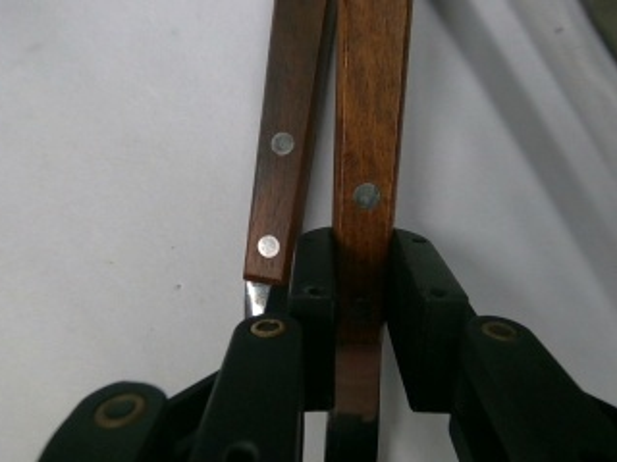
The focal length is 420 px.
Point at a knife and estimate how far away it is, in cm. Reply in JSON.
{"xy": [301, 33], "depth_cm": 10.5}
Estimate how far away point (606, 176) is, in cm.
11.0
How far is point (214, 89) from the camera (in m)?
0.12
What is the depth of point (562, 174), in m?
0.11
